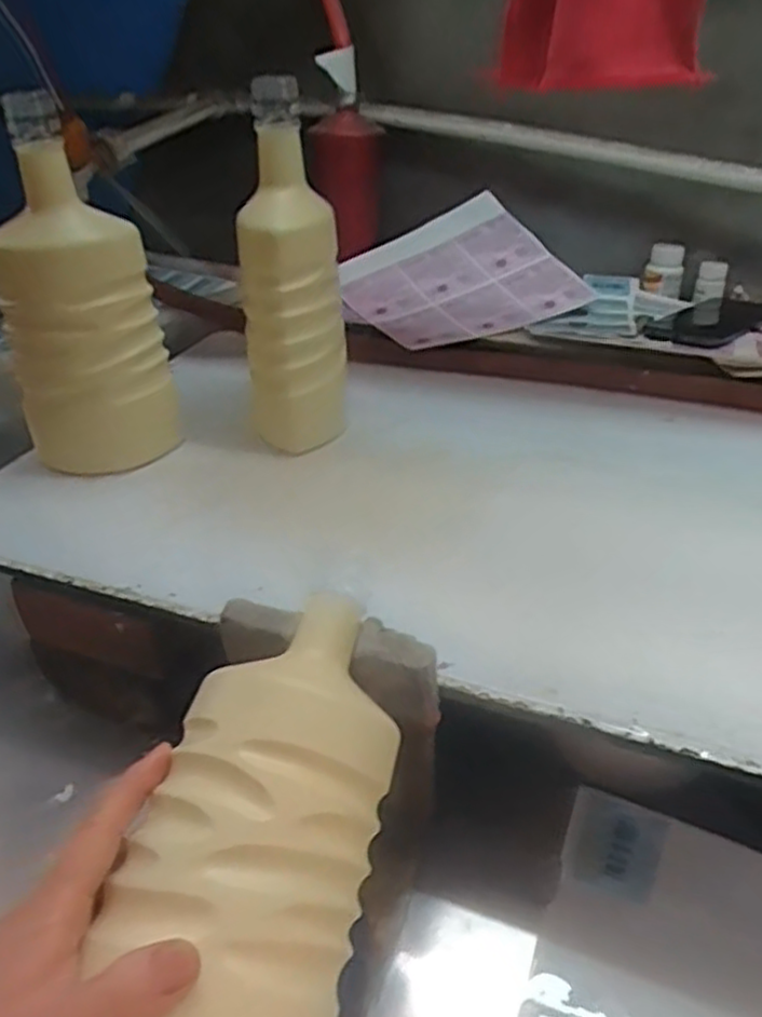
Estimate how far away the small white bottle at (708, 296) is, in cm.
82.6
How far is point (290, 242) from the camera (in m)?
0.522
